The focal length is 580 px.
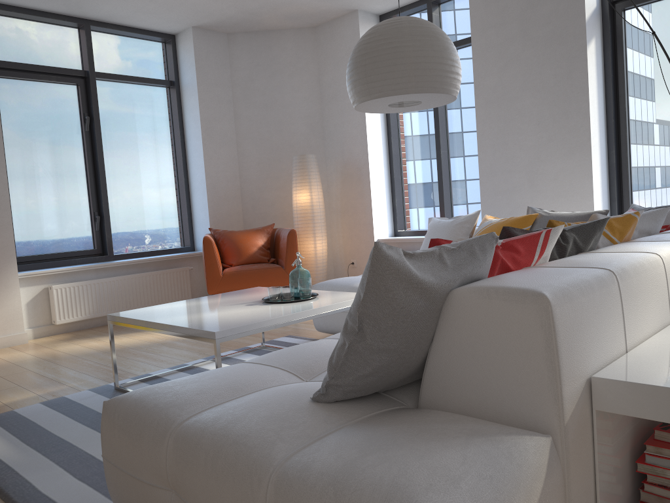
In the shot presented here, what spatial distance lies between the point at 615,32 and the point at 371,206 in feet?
8.91

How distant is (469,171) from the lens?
5843 millimetres

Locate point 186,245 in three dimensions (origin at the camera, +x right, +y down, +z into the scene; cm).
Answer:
(-168, -6, 659)

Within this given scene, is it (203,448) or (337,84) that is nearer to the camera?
(203,448)

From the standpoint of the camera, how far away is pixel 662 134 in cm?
460

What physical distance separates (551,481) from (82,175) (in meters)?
5.61

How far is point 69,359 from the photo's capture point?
423 cm

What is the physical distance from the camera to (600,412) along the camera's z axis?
1.39m

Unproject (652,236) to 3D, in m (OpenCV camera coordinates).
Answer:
(1.30, -0.06, 2.38)

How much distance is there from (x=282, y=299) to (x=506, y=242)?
1.78m

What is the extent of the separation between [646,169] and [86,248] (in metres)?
5.19

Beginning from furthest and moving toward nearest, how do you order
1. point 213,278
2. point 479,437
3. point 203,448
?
1. point 213,278
2. point 203,448
3. point 479,437

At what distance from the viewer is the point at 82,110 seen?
18.9 ft

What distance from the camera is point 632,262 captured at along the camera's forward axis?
1.69 metres

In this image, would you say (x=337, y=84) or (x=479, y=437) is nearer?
(x=479, y=437)

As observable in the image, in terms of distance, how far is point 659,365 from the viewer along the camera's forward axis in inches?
55.5

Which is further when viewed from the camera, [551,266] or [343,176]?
[343,176]

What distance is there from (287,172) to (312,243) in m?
0.98

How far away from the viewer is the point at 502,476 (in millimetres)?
1129

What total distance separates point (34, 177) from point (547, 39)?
474cm

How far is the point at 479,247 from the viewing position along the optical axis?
62.6 inches

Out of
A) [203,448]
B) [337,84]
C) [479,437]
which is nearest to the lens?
[479,437]

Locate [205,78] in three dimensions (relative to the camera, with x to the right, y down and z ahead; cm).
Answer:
(-140, -187, 629)
